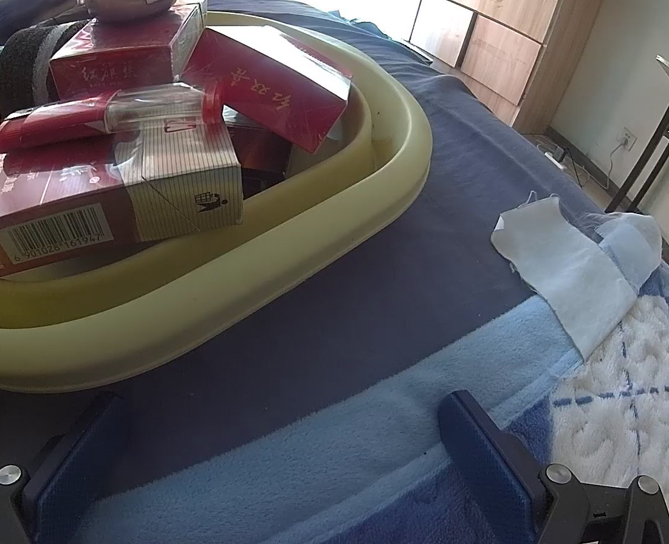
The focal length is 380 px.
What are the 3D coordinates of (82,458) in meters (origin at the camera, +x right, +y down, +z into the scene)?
(-0.067, 0.051, 0.075)

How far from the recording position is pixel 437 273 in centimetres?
19.7

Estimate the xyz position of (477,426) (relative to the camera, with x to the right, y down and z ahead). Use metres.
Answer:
(0.046, 0.048, 0.104)

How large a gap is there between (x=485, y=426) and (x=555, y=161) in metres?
1.71

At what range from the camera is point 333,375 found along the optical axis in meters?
0.15

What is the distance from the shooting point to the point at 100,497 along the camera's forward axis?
0.09 meters

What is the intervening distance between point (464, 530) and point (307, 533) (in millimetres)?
61

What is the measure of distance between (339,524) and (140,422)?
0.08 meters

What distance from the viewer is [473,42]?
4.655 feet

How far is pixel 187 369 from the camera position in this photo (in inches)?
5.24

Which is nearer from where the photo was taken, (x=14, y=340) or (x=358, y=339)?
(x=14, y=340)

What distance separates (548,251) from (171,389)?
9.48 inches

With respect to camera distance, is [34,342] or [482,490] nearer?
[34,342]

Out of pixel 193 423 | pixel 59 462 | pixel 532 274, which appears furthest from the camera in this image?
pixel 532 274

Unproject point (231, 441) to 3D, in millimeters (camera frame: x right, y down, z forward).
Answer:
(-36, 61, 120)

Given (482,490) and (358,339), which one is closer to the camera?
(482,490)

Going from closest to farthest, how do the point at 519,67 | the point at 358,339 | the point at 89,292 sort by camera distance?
1. the point at 89,292
2. the point at 358,339
3. the point at 519,67

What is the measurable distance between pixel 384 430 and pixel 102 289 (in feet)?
0.37

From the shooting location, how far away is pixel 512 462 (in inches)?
3.26

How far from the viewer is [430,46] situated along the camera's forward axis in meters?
1.63

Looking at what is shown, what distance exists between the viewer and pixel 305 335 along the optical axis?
0.509 ft

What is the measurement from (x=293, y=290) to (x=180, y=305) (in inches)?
3.36

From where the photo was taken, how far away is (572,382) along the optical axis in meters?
0.17
